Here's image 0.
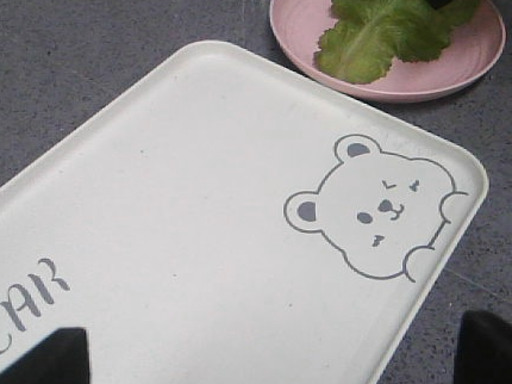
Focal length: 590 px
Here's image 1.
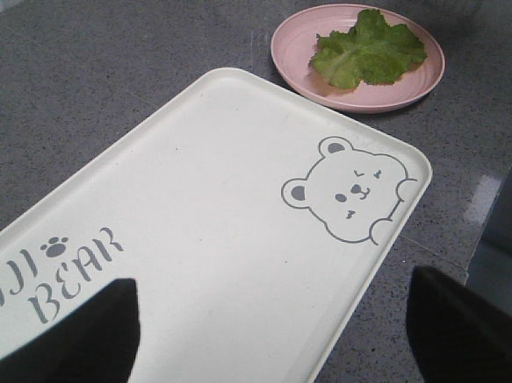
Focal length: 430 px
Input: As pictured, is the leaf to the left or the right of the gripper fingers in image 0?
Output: right
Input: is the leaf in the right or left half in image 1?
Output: right
